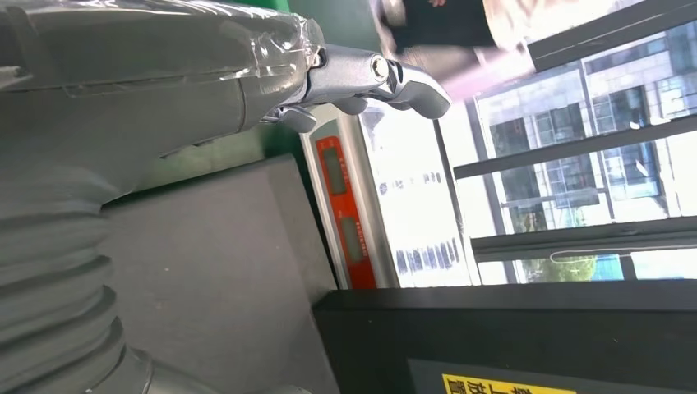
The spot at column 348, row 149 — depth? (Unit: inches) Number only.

15.6

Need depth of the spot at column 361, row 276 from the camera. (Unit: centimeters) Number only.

40.6

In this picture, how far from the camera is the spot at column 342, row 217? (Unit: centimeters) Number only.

41.0

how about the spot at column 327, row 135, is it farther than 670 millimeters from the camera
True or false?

false

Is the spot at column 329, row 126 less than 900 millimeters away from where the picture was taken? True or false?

true

